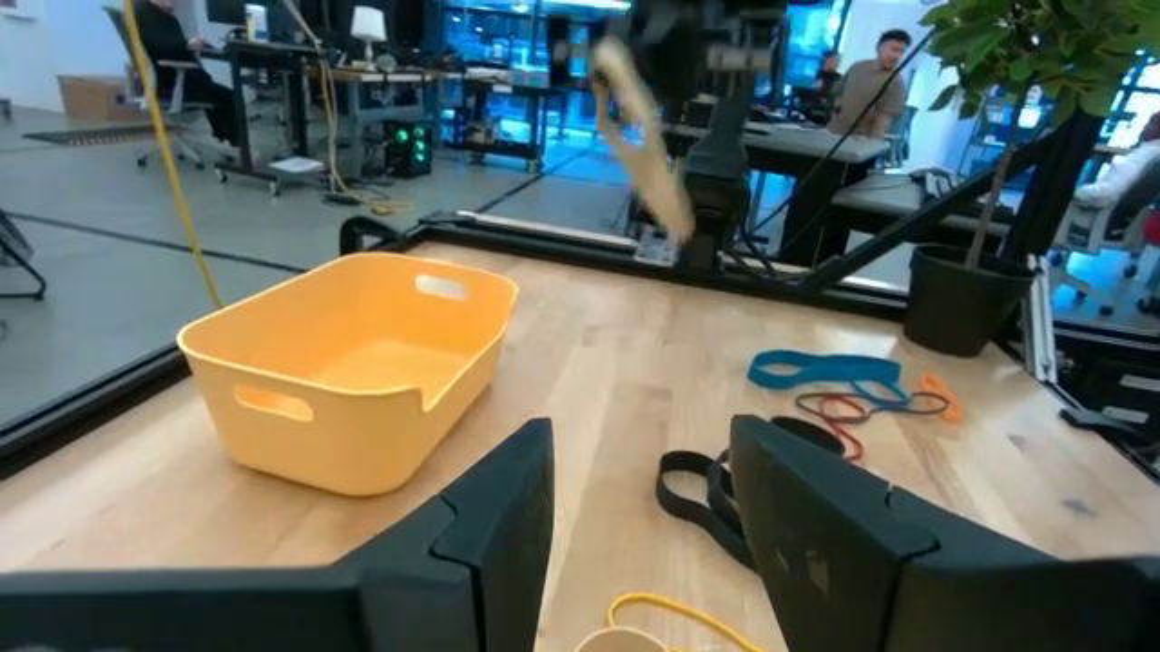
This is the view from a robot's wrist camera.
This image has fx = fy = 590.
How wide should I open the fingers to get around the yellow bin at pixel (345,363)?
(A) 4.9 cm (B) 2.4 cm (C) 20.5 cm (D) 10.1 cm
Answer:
(C)
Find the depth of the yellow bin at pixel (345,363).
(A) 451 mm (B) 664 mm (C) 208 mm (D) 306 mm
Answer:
(A)
